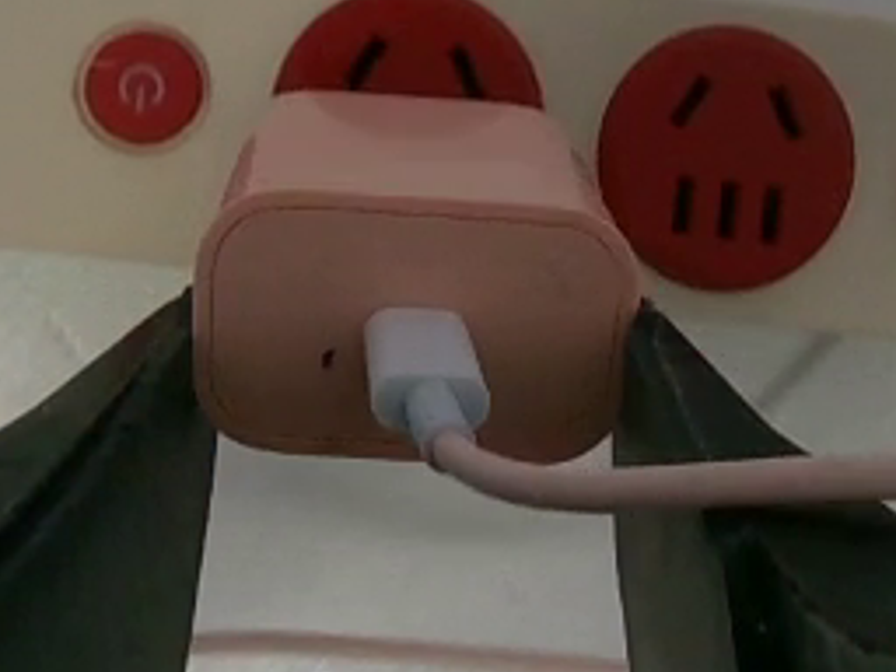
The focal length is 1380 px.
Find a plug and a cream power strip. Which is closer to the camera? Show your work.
Plug: at (369, 201), depth ~ 12.8 cm
Cream power strip: at (820, 173), depth ~ 19.3 cm
Comparison: 12.8 < 19.3
Closer to the camera: plug
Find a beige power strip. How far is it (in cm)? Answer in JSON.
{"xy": [57, 15], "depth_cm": 17.9}
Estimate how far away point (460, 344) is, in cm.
12.5
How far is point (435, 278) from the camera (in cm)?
13.0
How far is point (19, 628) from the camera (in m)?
0.083
